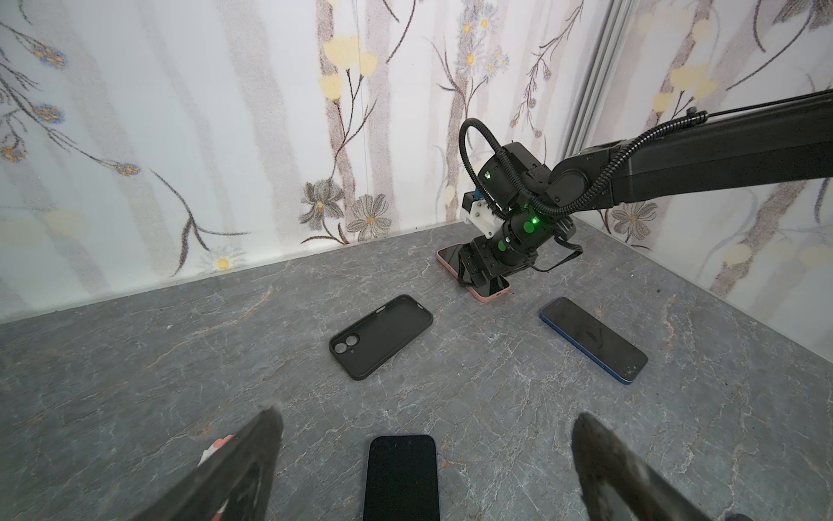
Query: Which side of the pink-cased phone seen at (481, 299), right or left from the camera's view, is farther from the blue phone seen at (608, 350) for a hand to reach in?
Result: Left.
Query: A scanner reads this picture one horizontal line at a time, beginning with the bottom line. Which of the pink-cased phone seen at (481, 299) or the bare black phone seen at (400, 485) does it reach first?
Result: The bare black phone.
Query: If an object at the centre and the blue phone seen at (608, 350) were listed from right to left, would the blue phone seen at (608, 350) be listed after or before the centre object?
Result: Before.
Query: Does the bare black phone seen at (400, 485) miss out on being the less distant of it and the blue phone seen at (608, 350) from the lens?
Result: No.
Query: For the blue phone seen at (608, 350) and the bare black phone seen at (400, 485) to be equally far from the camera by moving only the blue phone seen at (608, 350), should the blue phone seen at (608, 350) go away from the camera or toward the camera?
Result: Toward the camera.
